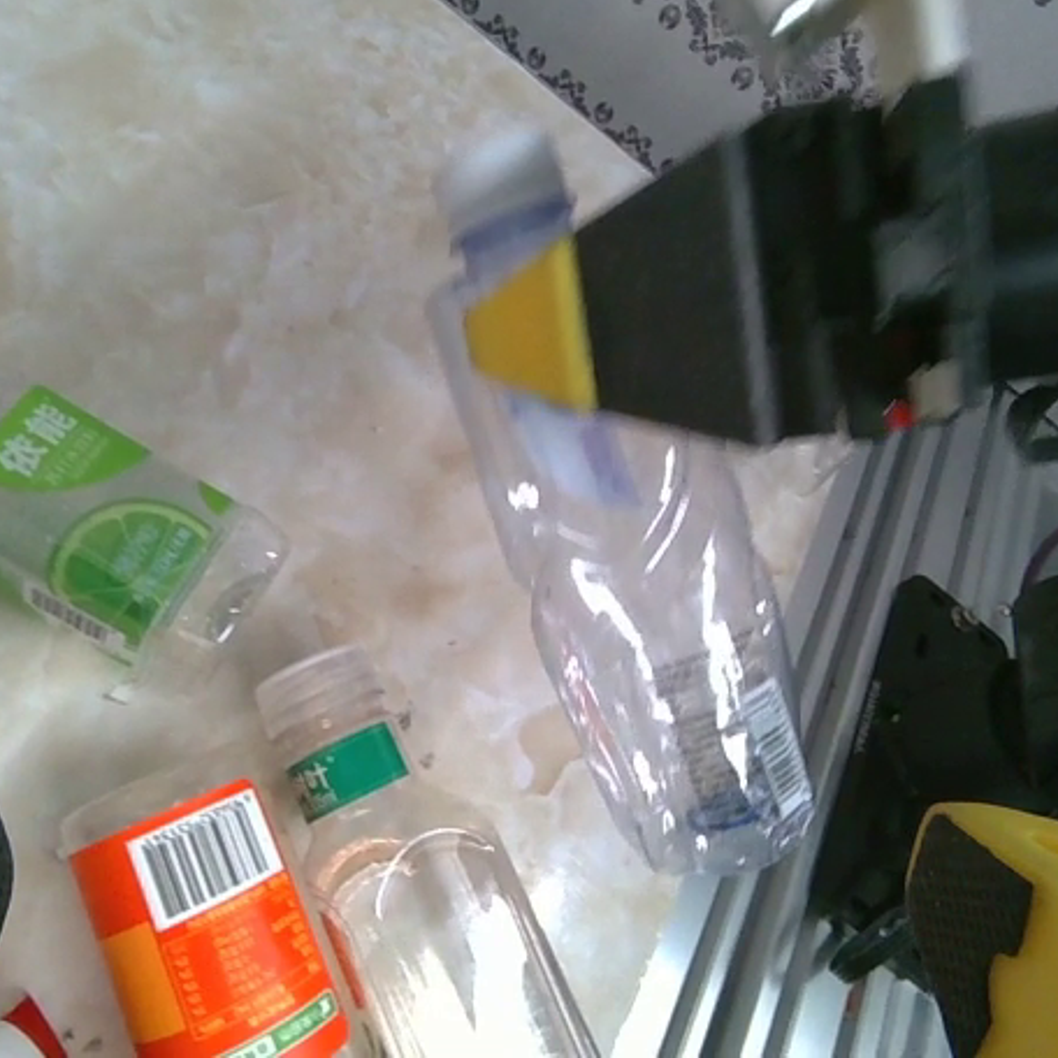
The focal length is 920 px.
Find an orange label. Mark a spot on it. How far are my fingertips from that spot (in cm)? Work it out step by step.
Where the fingertips would meet: at (458, 841), depth ≈ 9.4 cm
Orange label: at (205, 936), depth ≈ 23.3 cm
Forward = object depth - fingertip depth = 23.3 - 9.4 = 13.9 cm
Right of the fingertips ≈ -6.4 cm
Down from the fingertips ≈ 7.5 cm
Distance = sqrt(forward^2 + right^2 + down^2) = sqrt(13.9^2 + (-6.4)^2 + 7.5^2) = 17.0 cm
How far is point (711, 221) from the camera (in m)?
0.164
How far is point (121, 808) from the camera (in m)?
0.241
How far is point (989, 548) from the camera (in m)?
0.532
